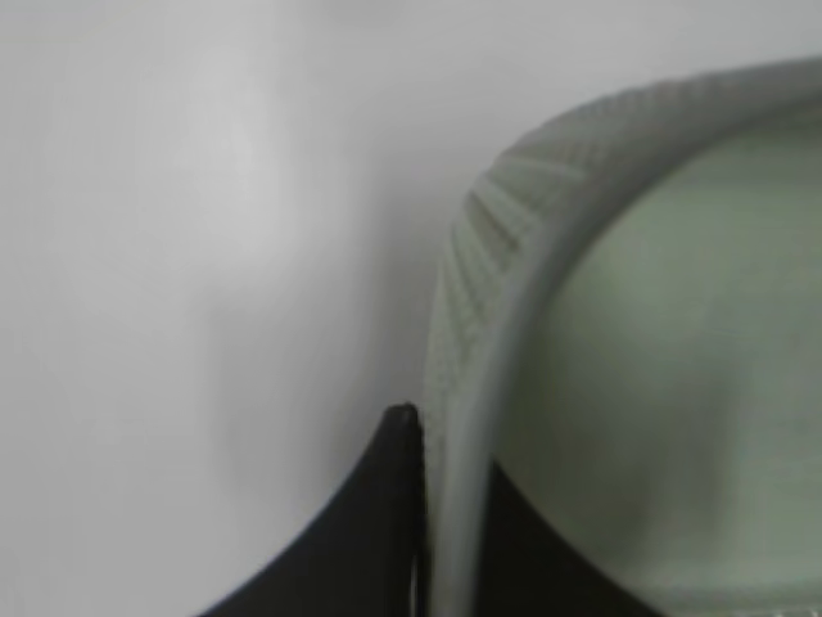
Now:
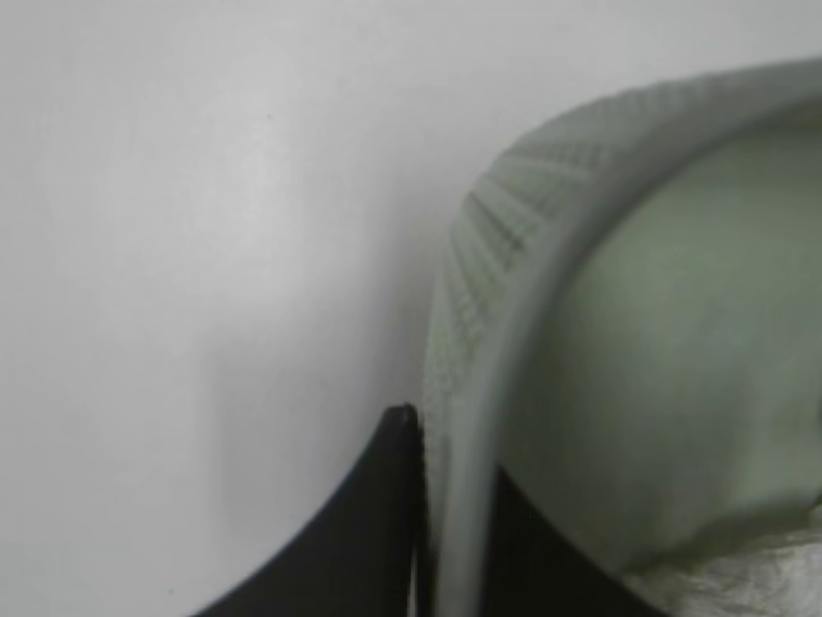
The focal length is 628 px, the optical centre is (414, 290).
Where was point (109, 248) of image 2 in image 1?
[41, 308]
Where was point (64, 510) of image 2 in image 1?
[17, 550]
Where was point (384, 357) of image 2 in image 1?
[312, 397]
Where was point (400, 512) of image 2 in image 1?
on the gripper
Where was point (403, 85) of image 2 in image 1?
[317, 144]
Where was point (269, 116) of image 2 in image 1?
[188, 177]
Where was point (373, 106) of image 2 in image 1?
[288, 164]
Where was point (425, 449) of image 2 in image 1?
on the gripper
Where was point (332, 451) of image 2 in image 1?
[267, 485]
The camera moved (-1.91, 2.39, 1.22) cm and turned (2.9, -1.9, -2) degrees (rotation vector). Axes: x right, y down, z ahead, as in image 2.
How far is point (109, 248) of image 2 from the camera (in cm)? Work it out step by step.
In image 1: (41, 308)
Lens distortion: small
Corrected for the turn = (41, 308) rotated by (-2.9, 1.9, 2) degrees = (67, 327)
Disparity in y = 327 - 248 = 79 px
Pixels from centre = 327 - 290 = 37 px
Depth = (focal length * move down - pixels from centre * move ahead) / disparity = (628 * 2.39 - 37 * 1.22) / 79 = (1500.92 - 45.14) / 79 = 1455.78 / 79 = 18.4 cm
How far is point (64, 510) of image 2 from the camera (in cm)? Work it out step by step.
In image 1: (17, 550)
Lens distortion: small
Corrected for the turn = (17, 550) rotated by (-2.9, 1.9, 2) degrees = (28, 568)
Disparity in y = 568 - 510 = 58 px
Pixels from centre = 568 - 290 = 278 px
Depth = (focal length * move down - pixels from centre * move ahead) / disparity = (628 * 2.39 - 278 * 1.22) / 58 = (1500.92 - 339.16) / 58 = 1161.76 / 58 = 20.0 cm
